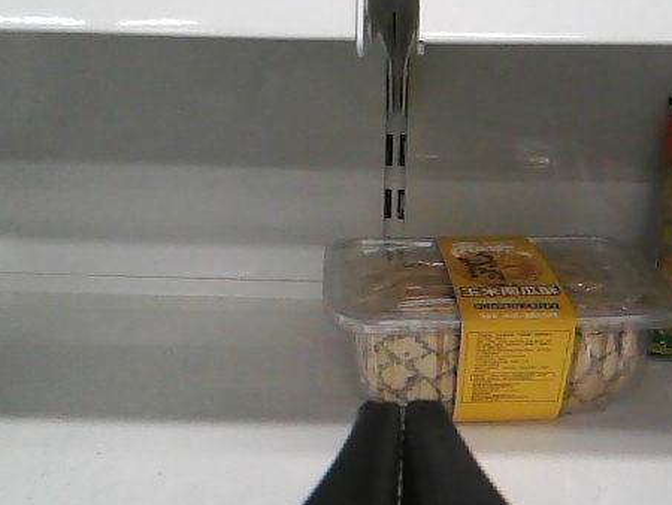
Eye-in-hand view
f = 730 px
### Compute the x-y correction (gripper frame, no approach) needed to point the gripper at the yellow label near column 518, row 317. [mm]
right 74 and down 120

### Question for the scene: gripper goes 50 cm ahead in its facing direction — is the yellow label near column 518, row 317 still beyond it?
Nope.

